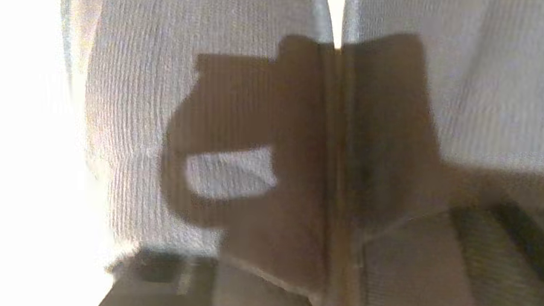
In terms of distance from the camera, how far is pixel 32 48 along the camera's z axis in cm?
17.1

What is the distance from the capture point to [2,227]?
171mm

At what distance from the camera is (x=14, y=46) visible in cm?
17.2

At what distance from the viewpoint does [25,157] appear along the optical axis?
170mm

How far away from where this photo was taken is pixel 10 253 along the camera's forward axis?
17.0 cm

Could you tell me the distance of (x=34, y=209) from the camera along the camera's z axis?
16.9cm

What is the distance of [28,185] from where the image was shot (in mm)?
170

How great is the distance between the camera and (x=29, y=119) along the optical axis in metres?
0.170
